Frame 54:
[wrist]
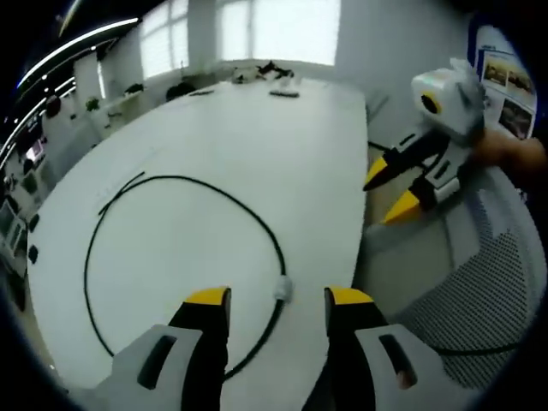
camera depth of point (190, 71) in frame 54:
194.8 cm
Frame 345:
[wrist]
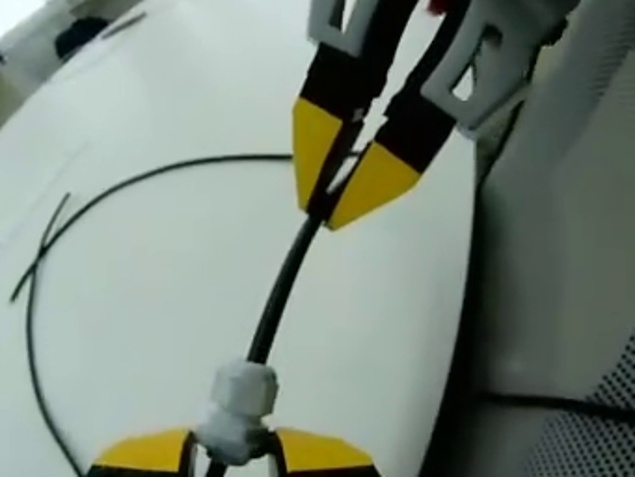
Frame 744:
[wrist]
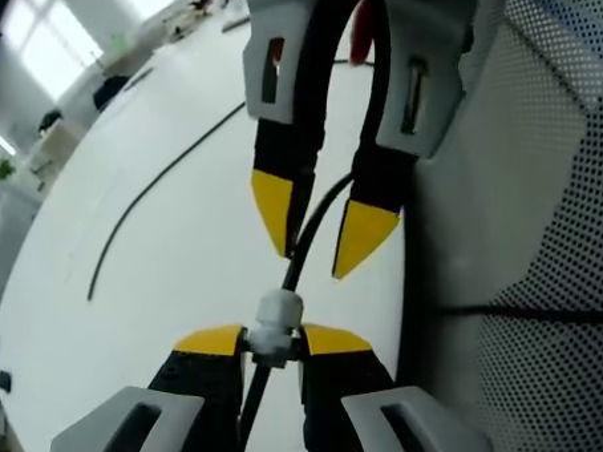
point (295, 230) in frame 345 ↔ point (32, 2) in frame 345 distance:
360.0 cm
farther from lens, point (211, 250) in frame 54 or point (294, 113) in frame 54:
Point (294, 113) in frame 54
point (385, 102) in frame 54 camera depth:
157.8 cm
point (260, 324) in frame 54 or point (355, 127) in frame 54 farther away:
Point (355, 127) in frame 54
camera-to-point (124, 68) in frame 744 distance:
200.1 cm
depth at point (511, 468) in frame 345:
16.4 cm
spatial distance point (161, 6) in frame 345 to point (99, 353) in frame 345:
121.1 cm
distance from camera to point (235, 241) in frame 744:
30.8 cm
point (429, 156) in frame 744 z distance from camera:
8.7 cm
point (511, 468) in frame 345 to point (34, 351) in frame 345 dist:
41.3 cm
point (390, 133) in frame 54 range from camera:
184.6 cm
